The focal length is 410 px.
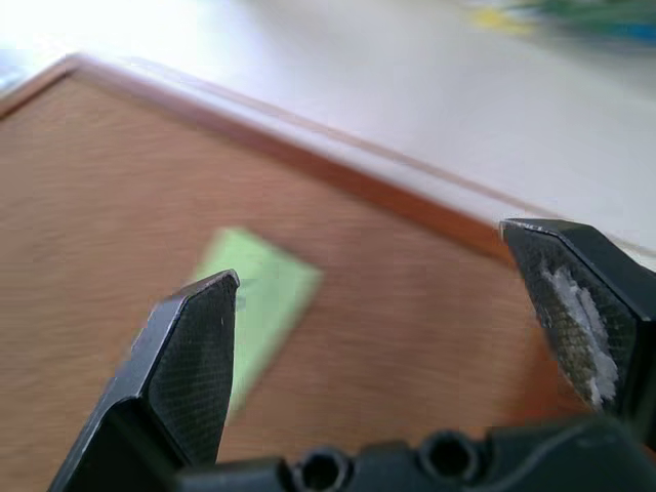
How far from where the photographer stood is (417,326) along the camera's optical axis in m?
0.180

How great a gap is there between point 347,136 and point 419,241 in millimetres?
88

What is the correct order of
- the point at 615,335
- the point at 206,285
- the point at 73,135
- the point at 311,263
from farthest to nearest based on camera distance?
the point at 73,135 → the point at 311,263 → the point at 206,285 → the point at 615,335

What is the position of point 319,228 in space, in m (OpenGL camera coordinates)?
(-0.002, 0.009, -0.210)

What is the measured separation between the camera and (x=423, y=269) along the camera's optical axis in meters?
0.196

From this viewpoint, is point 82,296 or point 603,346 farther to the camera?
point 82,296

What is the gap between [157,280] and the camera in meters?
0.194

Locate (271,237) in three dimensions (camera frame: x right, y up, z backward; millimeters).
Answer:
(-26, 5, -206)

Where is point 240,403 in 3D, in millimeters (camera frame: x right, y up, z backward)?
(-34, -65, -166)

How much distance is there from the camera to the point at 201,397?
7.5 centimetres

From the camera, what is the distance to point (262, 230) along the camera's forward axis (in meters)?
0.209

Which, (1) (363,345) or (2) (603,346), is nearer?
(2) (603,346)

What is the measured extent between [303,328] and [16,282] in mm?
143

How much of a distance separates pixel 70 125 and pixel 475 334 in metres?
0.264

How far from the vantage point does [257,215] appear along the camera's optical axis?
0.214m

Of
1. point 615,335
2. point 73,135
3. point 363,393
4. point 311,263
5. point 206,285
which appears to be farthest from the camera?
point 73,135

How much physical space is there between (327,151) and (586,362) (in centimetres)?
19.3

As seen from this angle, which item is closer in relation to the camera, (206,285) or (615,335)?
(615,335)

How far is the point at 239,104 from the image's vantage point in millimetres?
268

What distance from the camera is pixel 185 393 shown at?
0.229ft

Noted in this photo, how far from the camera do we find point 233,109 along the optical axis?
0.265 m

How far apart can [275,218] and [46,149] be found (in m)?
0.152

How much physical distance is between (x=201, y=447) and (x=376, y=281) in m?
0.131
